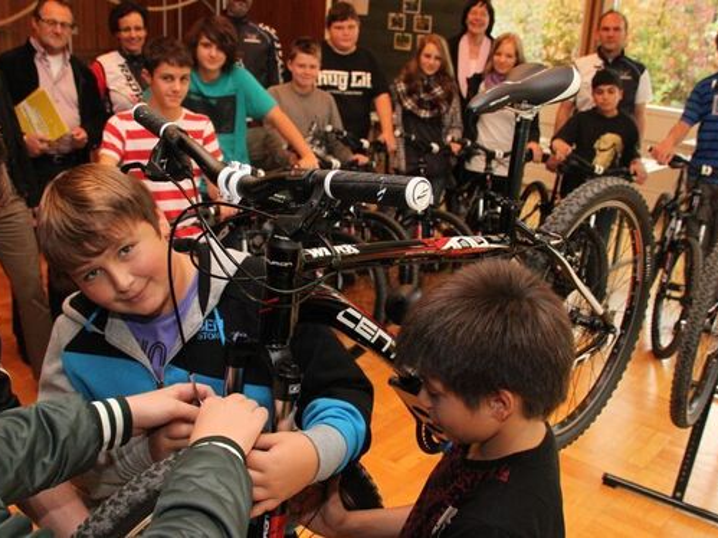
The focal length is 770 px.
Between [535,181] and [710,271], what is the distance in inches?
84.0

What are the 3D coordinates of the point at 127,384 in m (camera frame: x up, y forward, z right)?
(-0.17, 1.13, -0.34)

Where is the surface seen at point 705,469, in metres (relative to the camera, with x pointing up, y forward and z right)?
(-0.66, 2.60, 1.14)

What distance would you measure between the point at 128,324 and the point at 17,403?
0.70 ft

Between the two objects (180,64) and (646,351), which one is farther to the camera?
(646,351)

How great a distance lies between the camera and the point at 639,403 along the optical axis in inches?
119

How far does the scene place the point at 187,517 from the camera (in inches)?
25.5

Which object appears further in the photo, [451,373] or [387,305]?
[387,305]

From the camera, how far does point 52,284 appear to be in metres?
2.42

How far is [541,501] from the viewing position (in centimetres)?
103

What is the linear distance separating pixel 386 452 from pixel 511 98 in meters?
1.35

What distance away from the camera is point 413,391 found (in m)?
1.22

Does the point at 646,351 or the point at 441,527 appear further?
the point at 646,351

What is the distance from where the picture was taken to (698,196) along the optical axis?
137 inches

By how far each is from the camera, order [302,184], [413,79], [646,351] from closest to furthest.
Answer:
[302,184] → [646,351] → [413,79]

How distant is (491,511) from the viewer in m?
1.00

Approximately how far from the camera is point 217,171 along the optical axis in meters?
1.02

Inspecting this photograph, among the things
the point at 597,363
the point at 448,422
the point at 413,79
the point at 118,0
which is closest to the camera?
the point at 448,422

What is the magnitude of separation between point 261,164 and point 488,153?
1.16m

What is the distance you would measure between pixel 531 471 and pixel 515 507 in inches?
2.6

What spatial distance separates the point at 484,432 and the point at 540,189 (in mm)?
3607

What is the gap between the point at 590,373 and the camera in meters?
2.48

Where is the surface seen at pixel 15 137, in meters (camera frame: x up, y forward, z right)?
(0.46, 2.63, -1.19)
